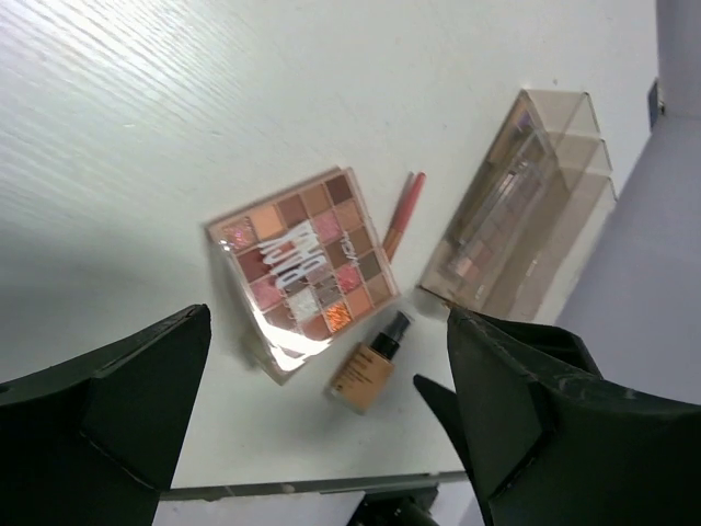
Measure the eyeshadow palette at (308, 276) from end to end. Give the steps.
True size ~ 10.2 cm
Endpoints: (274, 196), (335, 337)
Size in the image = sqrt((335 - 274)**2 + (337 - 196)**2) = 154 px
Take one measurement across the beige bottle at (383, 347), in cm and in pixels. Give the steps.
True size ~ 9.1 cm
Endpoints: (344, 401), (407, 317)
Size in the image = sqrt((407 - 344)**2 + (401 - 317)**2) = 105 px
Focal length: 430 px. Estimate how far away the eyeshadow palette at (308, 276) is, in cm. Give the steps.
Distance from the camera = focal length * true size / size in the image = 430 * 10.2 / 154 = 28.5 cm
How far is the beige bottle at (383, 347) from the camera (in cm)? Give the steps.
Distance from the camera = focal length * true size / size in the image = 430 * 9.1 / 105 = 37.3 cm
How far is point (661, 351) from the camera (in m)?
0.678
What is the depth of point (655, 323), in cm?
69.3
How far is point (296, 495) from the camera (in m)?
0.401
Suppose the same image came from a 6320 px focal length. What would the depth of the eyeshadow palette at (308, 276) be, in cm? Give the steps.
Distance from the camera = focal length * true size / size in the image = 6320 * 10.2 / 154 = 418.6 cm
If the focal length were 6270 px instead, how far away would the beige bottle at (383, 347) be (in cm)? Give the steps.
Distance from the camera = focal length * true size / size in the image = 6270 * 9.1 / 105 = 543.4 cm
